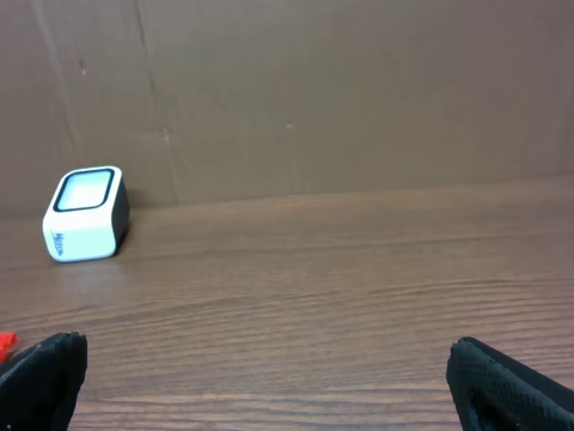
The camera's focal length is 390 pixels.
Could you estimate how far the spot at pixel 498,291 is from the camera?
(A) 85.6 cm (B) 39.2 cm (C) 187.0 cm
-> (B)
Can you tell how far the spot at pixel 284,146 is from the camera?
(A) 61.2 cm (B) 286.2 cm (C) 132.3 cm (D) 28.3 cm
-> (A)
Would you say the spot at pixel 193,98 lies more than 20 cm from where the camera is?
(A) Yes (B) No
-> (A)
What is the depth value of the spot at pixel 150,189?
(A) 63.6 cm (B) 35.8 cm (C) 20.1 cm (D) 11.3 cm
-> (A)
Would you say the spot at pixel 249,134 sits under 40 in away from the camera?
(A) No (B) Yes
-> (B)
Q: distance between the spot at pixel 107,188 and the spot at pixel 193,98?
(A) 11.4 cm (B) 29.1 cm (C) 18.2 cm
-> (C)
